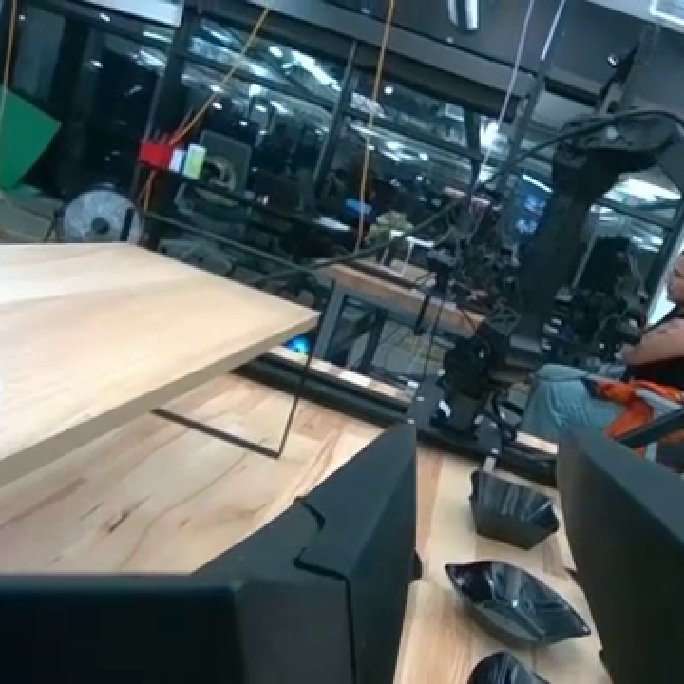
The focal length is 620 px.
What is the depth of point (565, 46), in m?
3.756
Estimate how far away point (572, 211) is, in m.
0.694
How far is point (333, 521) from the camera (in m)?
0.069
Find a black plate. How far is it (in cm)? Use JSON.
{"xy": [521, 610], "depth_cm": 44.6}
